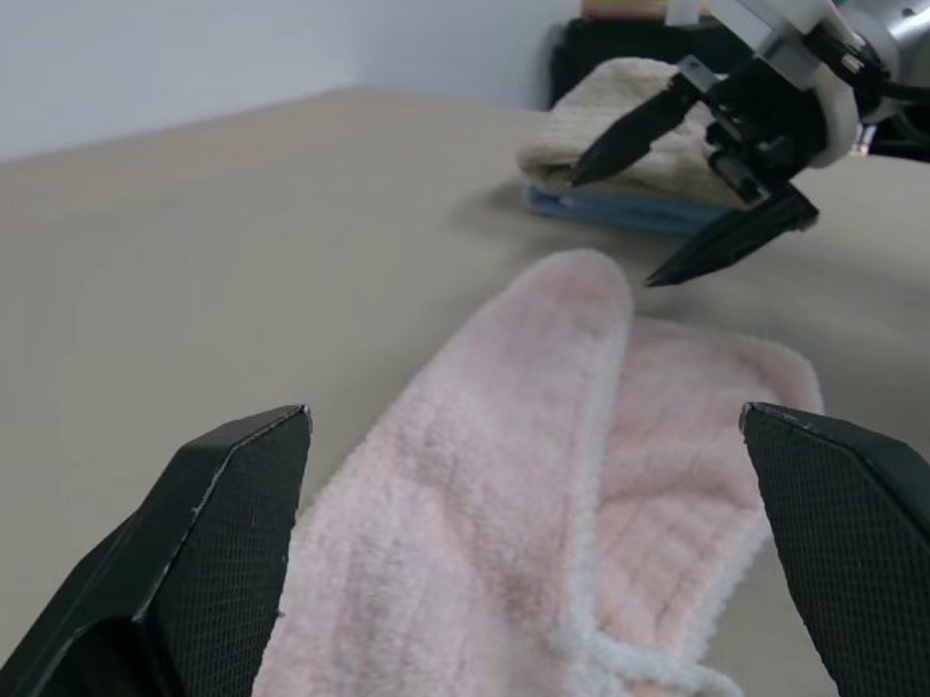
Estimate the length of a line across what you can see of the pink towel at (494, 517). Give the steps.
Physical span ≈ 13.2 cm
Edges: (329, 484), (744, 569)
Apparent span = sqrt((744 - 329)^2 + (569 - 484)^2) = 424 px
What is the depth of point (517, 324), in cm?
29.2
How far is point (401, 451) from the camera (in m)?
0.22
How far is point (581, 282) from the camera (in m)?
0.32
